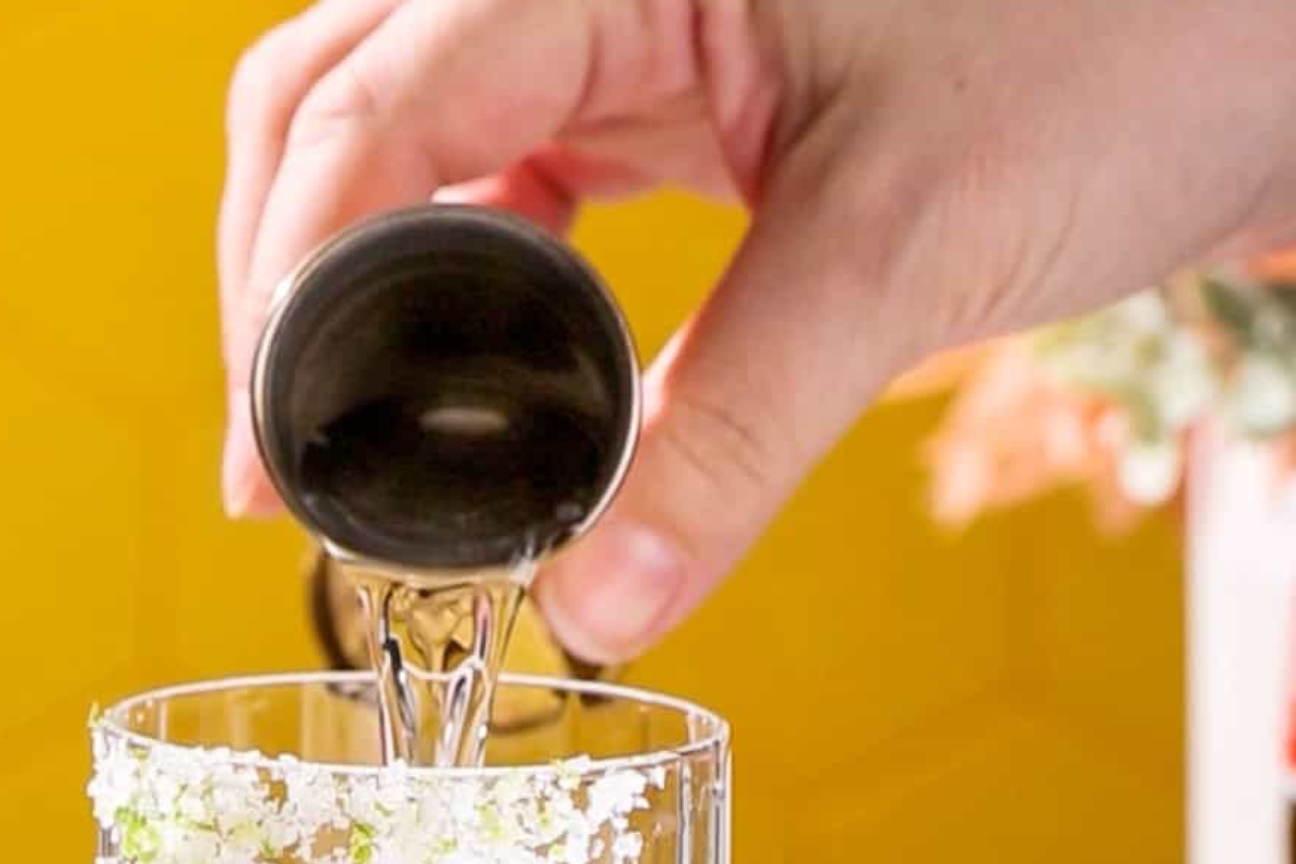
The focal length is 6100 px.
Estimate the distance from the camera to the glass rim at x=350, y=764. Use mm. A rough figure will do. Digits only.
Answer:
639
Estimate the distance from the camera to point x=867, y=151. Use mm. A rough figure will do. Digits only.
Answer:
776
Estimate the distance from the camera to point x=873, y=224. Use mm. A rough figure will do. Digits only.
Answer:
777
